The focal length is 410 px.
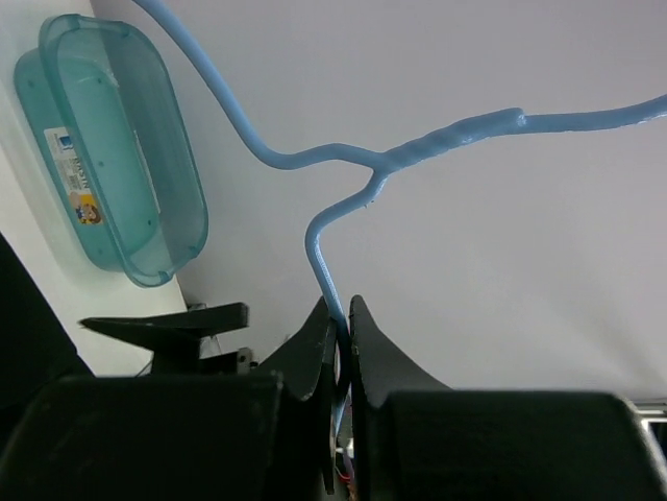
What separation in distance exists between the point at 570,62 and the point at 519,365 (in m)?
0.552

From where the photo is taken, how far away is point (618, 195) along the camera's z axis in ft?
2.155

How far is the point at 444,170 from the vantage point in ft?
2.247

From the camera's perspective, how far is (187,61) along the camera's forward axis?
682mm

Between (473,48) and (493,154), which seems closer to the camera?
(473,48)

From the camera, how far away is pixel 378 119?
2.206 feet

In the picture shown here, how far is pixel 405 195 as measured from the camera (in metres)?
0.710

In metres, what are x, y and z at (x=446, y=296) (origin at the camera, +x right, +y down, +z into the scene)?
(0.205, 0.087, 0.774)

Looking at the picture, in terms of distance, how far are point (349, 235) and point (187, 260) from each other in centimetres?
28.9

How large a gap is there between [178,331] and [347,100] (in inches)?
19.03

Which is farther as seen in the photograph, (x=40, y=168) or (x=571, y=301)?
(x=571, y=301)

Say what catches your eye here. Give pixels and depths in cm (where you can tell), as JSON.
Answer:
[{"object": "bin", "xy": [116, 157], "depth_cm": 65.5}, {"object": "blue hanger", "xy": [345, 152]}]

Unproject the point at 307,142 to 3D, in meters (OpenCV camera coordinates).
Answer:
(-0.054, -0.188, 0.705)

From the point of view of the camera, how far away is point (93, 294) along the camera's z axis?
582 mm

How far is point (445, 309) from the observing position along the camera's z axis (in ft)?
2.572

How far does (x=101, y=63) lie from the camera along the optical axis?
62.8 cm

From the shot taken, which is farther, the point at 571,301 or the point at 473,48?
the point at 571,301

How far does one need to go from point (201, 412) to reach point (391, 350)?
6.6 centimetres
